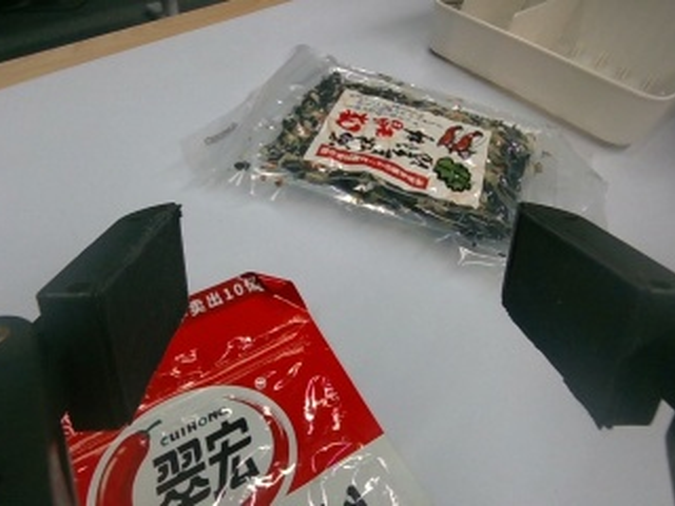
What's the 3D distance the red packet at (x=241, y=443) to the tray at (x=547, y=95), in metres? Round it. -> 0.37 metres
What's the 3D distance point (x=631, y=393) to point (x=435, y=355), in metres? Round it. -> 0.17 metres
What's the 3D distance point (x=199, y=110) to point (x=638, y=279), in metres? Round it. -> 0.34 metres
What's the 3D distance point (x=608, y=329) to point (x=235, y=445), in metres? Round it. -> 0.17 metres
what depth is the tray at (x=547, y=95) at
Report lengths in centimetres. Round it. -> 40 centimetres
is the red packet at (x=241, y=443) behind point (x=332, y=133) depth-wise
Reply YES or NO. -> NO
